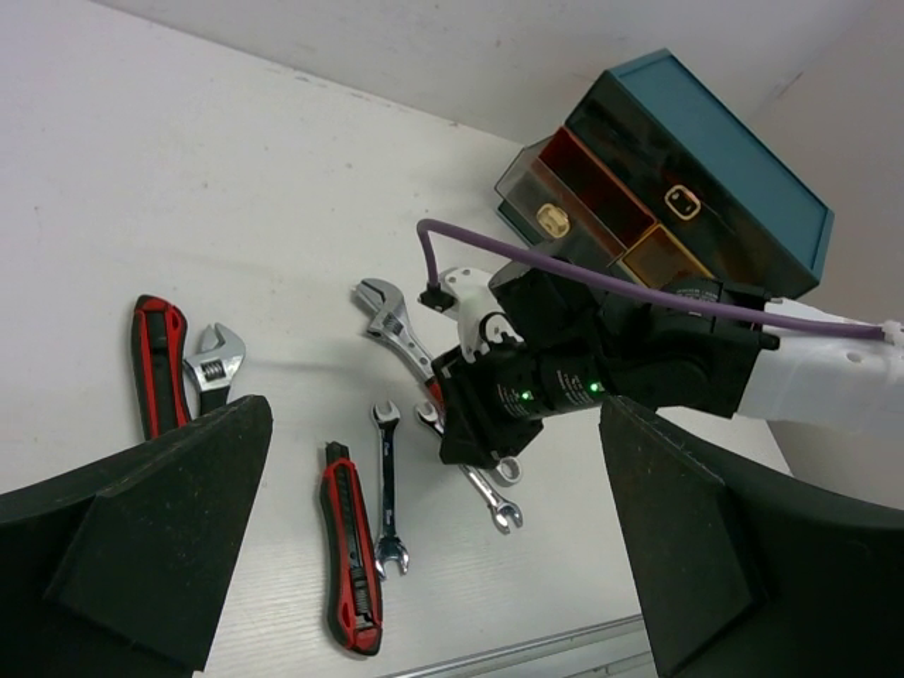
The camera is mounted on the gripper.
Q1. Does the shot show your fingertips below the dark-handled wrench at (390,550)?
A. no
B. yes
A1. A. no

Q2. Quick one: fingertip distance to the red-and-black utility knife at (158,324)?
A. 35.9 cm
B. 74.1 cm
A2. A. 35.9 cm

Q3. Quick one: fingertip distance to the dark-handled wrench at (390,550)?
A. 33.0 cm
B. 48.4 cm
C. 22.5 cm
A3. A. 33.0 cm

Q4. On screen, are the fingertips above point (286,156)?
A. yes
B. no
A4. B. no

